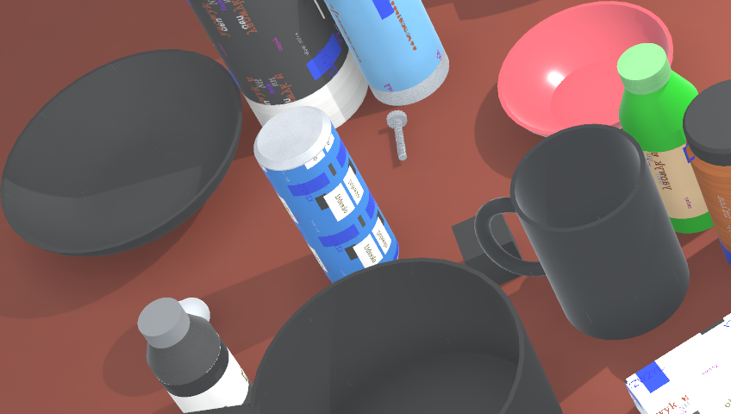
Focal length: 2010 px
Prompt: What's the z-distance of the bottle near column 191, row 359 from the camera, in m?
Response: About 1.26 m

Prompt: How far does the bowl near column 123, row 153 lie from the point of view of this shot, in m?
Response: About 1.52 m

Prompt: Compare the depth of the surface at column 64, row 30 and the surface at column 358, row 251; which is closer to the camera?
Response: The surface at column 358, row 251

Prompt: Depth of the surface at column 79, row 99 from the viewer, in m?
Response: About 1.53 m

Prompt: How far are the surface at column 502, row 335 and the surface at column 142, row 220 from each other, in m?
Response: About 0.34 m

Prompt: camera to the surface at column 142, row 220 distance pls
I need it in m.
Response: About 1.46 m

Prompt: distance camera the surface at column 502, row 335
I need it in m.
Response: About 1.23 m

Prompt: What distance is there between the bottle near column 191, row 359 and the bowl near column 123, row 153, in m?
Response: About 0.30 m

